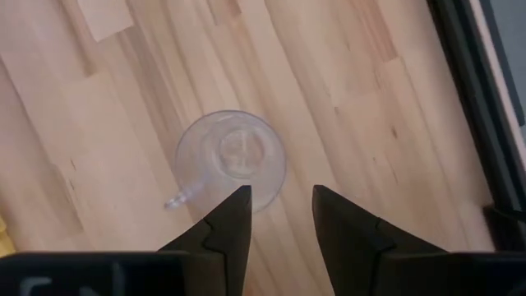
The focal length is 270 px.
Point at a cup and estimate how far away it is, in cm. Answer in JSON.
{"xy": [233, 160], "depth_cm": 25.6}
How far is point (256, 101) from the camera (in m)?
0.249
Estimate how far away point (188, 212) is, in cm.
26.3
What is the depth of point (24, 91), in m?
0.258
